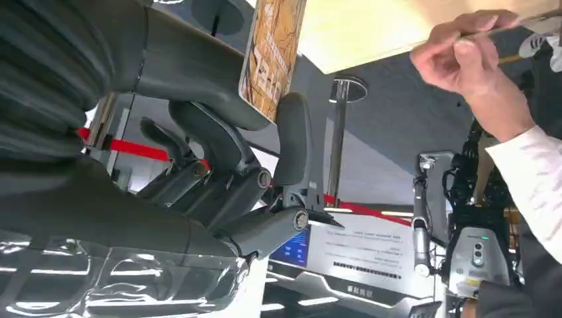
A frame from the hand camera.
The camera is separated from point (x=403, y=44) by 1.6 feet.
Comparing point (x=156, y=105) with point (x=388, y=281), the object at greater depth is point (x=388, y=281).
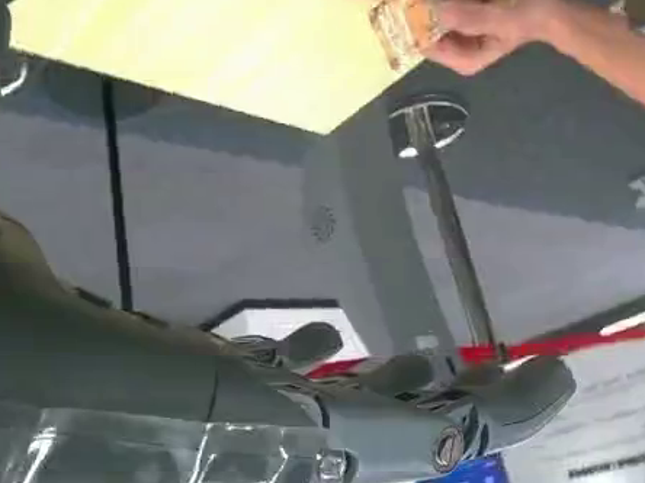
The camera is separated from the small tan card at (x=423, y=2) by 1.6 feet.
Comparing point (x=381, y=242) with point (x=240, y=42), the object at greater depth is point (x=381, y=242).
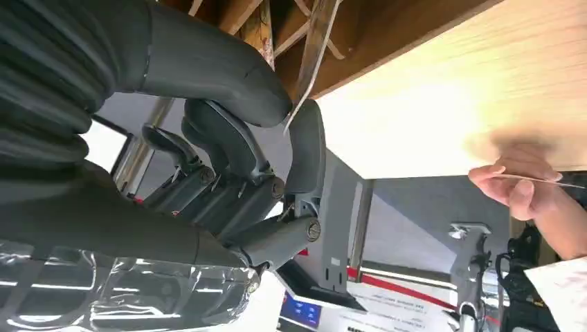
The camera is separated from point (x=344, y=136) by 1.6 feet.
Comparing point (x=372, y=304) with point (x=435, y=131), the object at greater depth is point (x=372, y=304).
